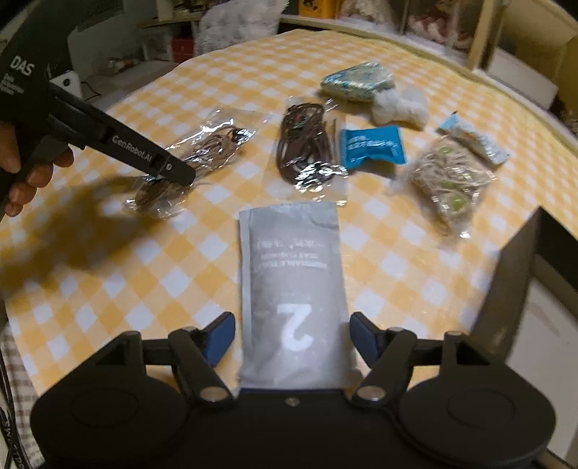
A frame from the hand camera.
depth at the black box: 13.9 cm.
